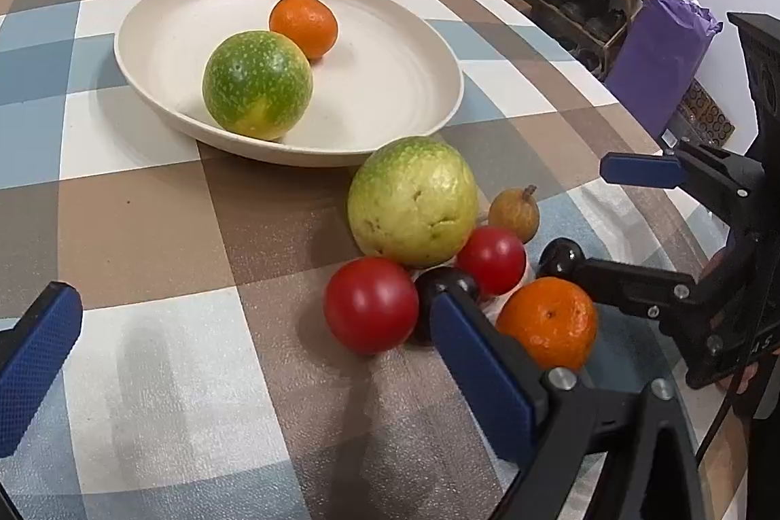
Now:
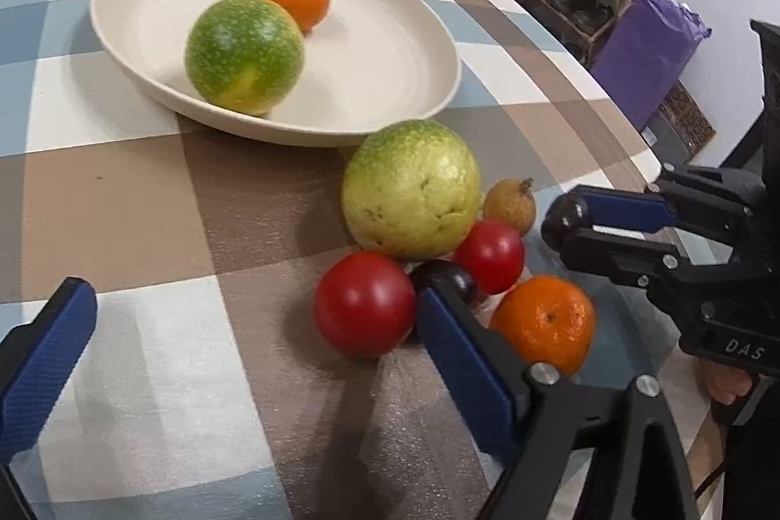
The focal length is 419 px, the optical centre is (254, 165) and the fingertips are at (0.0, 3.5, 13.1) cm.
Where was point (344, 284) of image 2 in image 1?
[350, 289]
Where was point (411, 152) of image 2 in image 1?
[404, 167]
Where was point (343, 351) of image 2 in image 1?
[353, 350]
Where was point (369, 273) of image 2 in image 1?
[373, 279]
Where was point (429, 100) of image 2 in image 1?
[434, 117]
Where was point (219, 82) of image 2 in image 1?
[234, 112]
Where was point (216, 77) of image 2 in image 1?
[231, 107]
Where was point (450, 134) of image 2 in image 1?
[444, 148]
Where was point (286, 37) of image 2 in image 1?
[293, 67]
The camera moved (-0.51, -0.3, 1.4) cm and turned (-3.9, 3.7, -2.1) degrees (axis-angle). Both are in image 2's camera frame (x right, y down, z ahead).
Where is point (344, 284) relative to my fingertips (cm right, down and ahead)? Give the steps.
Same point in image 1: (350, 289)
Lens distortion: small
With the camera's turn undone = (350, 289) rotated by (3.9, -3.7, 2.1) degrees = (317, 260)
Parallax in x = 317 - 344 = -27 px
Pixels from centre = 317 - 254 = 63 px
Depth = (focal length * move right - pixels from centre * move ahead) / parallax = (419 * (-0.51) - 63 * 1.4) / (-27) = (-213.69 - 88.2) / (-27) = -301.89 / (-27) = 11.2 cm
Right of the camera ≈ 2.5 cm
Down from the camera ≈ 3.3 cm
From the fingertips = (right, down, depth) - fingertips = (2.5, 3.3, 11.2) - (0.0, 3.5, 13.1) = (2.5, -0.2, -1.9) cm
Between the fingers? maybe
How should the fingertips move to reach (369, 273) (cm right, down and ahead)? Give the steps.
Same point in image 1: (373, 279)
Lens distortion: small
With the camera's turn undone = (373, 279) rotated by (3.9, -3.7, 2.1) degrees = (339, 251)
Parallax in x = 339 - 369 = -30 px
Pixels from centre = 339 - 254 = 85 px
Depth = (focal length * move right - pixels from centre * move ahead) / parallax = (419 * (-0.51) - 85 * 1.4) / (-30) = (-213.69 - 119) / (-30) = -332.69 / (-30) = 11.1 cm
Right of the camera ≈ 3.2 cm
Down from the camera ≈ 3.0 cm
From the fingertips = (right, down, depth) - fingertips = (3.2, 3.0, 11.1) - (0.0, 3.5, 13.1) = (3.2, -0.5, -2.0) cm
Between the fingers? maybe
